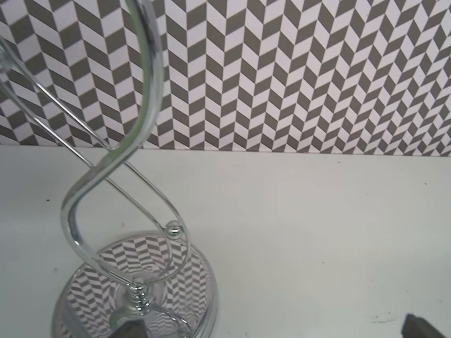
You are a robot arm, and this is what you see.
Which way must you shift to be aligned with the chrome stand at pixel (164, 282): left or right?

It's left for the chrome stand at pixel (164, 282).

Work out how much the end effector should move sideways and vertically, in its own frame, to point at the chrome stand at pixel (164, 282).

The gripper should go 10.0cm left and 13.5cm down.

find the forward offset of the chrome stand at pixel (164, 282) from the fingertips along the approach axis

Still 13.9cm.

